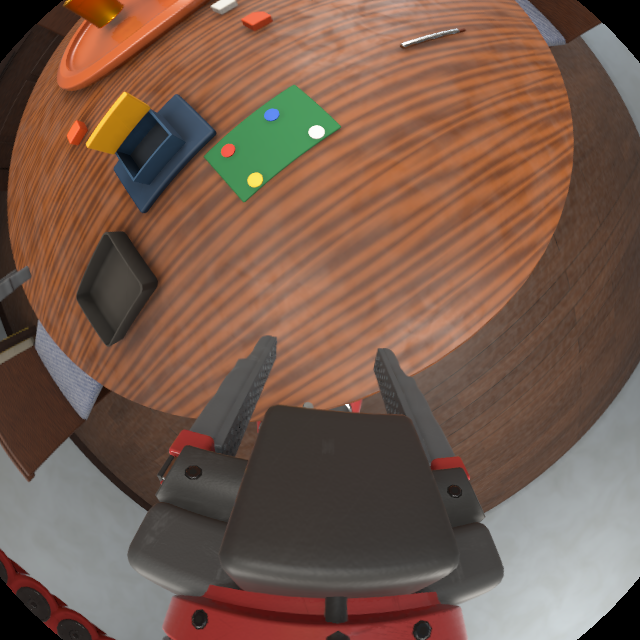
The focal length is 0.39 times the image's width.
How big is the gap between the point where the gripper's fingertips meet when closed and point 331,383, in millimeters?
133

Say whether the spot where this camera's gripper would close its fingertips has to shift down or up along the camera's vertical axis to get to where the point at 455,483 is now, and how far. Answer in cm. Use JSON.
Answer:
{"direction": "down", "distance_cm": 2.2}

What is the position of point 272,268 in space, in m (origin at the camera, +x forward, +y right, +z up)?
(0.250, -0.049, 0.053)

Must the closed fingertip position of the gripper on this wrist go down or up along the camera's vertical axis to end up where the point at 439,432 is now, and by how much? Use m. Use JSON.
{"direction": "down", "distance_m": 0.022}

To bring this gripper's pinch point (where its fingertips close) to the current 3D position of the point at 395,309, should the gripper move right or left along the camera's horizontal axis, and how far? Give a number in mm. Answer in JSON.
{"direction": "right", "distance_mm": 77}

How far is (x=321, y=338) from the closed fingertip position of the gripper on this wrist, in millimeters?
105

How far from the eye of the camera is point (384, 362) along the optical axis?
14.4cm

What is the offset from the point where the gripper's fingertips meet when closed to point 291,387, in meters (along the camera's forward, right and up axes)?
(0.126, -0.039, -0.060)

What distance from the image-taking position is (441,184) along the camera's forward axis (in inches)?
8.40

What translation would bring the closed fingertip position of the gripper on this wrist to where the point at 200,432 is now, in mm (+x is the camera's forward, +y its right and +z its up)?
(-94, -46, -16)

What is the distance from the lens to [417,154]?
20.5 cm

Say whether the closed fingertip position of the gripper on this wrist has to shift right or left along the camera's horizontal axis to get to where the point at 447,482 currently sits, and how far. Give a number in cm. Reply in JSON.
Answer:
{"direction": "right", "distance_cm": 3.0}

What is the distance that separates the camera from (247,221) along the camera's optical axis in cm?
23.5

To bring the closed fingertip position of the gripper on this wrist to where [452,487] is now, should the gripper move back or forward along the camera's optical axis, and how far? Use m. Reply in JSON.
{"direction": "back", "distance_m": 0.119}

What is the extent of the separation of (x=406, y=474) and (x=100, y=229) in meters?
0.415

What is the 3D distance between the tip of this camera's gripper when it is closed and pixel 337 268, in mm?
111

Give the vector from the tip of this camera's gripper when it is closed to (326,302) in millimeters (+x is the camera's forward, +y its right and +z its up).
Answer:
(92, 2, 41)

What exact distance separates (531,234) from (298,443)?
35.1 cm

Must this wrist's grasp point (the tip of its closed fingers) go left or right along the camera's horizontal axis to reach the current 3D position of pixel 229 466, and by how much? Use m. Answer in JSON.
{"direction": "left", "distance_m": 0.027}

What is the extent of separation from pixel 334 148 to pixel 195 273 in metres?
0.203
